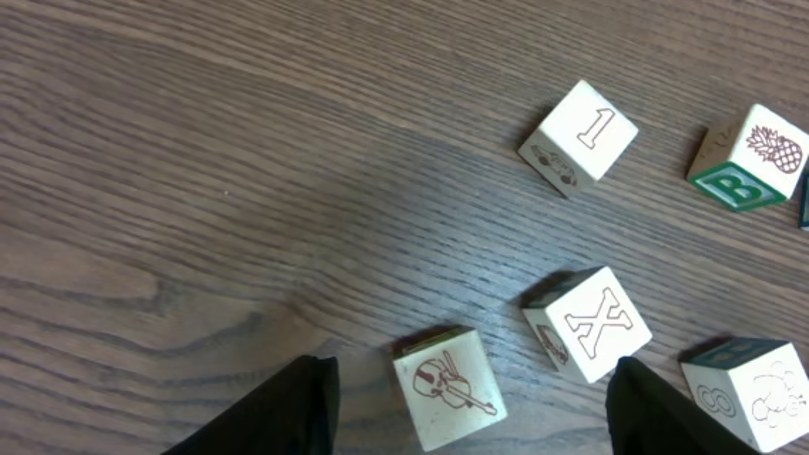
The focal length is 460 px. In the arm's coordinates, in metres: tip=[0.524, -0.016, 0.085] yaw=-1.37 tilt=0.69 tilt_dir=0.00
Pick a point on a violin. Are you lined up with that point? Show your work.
Violin: at (442, 384)
Spot straight below the gripper: (425, 360)
Gap right in the image ≈ 0.005 m
Gap up in the image ≈ -0.008 m
Image right, in the arm's axes = (cos(yaw), sin(yaw)) = (cos(-1.37), sin(-1.37)) = (0.199, -0.980)
Image up, in the arm's axes = (-sin(yaw), cos(yaw)) = (0.980, 0.199)
Move = gap right × image right + gap up × image up = 0.005 × (0.199, -0.980) + (-0.008) × (0.980, 0.199) = (-0.007, -0.006) m
New position = tip + move = (0.524, -0.016) + (-0.007, -0.006) = (0.517, -0.022) m
Length of the move = √((-0.007)² + (-0.006)²) = 0.009 m
Lined up (within 0.02 m)? 0.009 < 0.02, so yes
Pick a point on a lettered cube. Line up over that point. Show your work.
Lettered cube: at (748, 382)
Spot straight below the gripper: (425, 360)
Gap right in the image ≈ 0.119 m
Gap up in the image ≈ -0.009 m
Image right, in the arm's axes = (cos(yaw), sin(yaw)) = (cos(-1.37), sin(-1.37)) = (0.199, -0.980)
Image up, in the arm's axes = (-sin(yaw), cos(yaw)) = (0.980, 0.199)
Move = gap right × image right + gap up × image up = 0.119 × (0.199, -0.980) + (-0.009) × (0.980, 0.199) = (0.015, -0.118) m
New position = tip + move = (0.524, -0.016) + (0.015, -0.118) = (0.539, -0.134) m
Length of the move = √(0.015² + (-0.118)²) = 0.119 m
Lined up before moving (within 0.02 m)? 0.119 ≥ 0.02, so no
